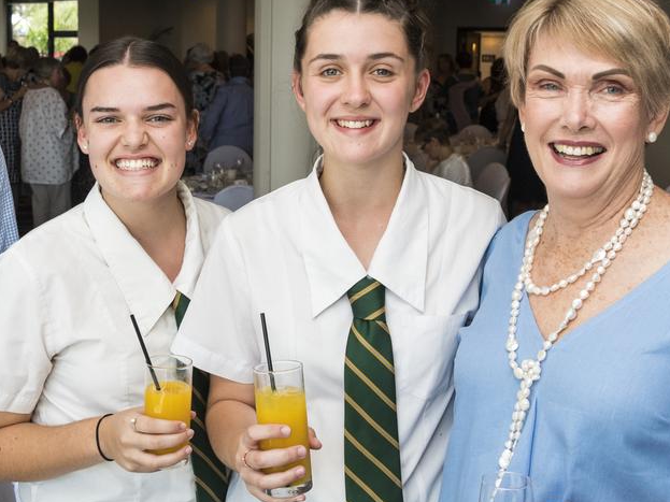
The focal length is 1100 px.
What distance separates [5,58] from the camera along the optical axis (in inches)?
487

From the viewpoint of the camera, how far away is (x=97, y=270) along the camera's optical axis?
179 cm

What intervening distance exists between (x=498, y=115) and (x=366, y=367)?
559 inches

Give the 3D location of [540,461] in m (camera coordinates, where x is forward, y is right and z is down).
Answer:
(1.52, 0.28, 0.29)

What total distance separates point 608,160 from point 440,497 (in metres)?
0.55

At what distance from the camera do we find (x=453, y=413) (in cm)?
169

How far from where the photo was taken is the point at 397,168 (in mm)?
1802

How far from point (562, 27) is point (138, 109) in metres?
0.71

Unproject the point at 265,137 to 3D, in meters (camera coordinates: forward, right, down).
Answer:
(6.78, -0.43, -0.71)

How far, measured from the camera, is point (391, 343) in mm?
1677

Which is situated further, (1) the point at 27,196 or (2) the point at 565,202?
(1) the point at 27,196

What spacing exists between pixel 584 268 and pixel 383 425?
0.37 m

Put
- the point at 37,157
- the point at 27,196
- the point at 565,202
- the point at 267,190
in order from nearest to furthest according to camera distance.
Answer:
the point at 565,202 < the point at 267,190 < the point at 37,157 < the point at 27,196

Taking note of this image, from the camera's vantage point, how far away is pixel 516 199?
900cm

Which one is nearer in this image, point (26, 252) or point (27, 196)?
point (26, 252)

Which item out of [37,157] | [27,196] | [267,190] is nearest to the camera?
[267,190]

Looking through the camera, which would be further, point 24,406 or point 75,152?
point 75,152

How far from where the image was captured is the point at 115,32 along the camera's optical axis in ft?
76.7

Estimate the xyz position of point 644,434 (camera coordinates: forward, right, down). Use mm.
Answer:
(1466, 404, 241)

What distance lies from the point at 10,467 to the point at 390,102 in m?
0.84

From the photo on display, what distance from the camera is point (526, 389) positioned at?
5.08 ft

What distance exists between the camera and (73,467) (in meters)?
1.70

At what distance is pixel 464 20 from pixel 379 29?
69.0 ft
